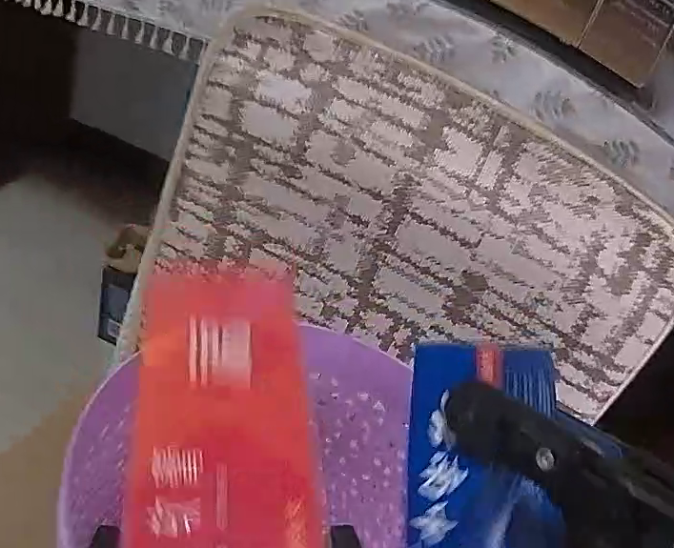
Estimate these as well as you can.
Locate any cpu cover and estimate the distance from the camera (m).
I can't tell, because I don't see any cpu cover.
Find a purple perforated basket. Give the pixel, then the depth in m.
(x=356, y=443), 0.305 metres
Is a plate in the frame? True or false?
false
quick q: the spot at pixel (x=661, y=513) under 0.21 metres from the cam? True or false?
true
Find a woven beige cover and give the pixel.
(x=422, y=205)
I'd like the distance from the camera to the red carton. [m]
0.103 metres
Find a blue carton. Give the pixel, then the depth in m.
(x=479, y=519), 0.164 metres
